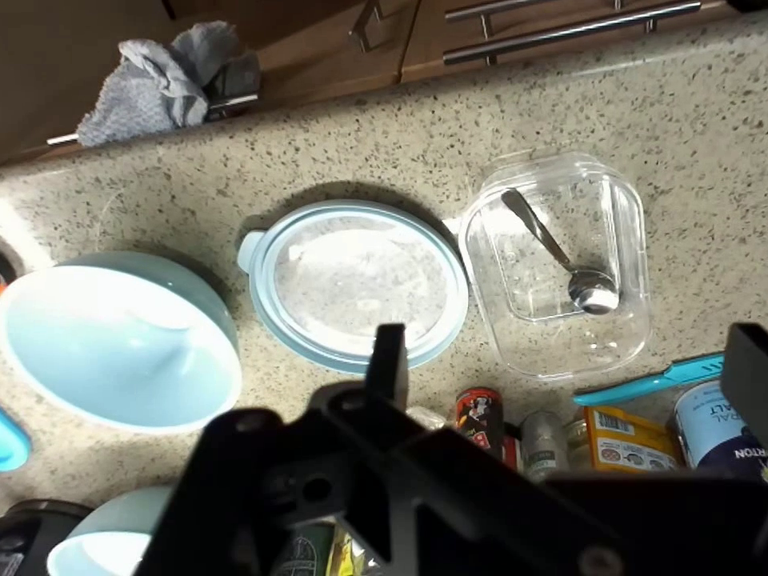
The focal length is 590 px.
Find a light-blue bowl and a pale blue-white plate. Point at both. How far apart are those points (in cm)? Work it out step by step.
Light-blue bowl: pixel (121, 345), depth ≈ 52.0 cm
Pale blue-white plate: pixel (360, 275), depth ≈ 50.3 cm
Offset in the image plane ≈ 22.3 cm
Depth offset = 52.0 − 50.3 = 1.7 cm
Straight-line distance = √(offset in the image plane² + depth offset²) = √(22.3² + 1.7²) = 22.4 cm
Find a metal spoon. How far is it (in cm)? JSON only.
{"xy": [540, 228], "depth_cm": 41.4}
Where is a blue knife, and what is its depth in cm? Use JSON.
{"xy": [648, 386], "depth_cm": 58.4}
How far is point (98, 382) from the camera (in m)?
0.50
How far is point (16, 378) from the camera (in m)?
0.59
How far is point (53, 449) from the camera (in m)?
0.67
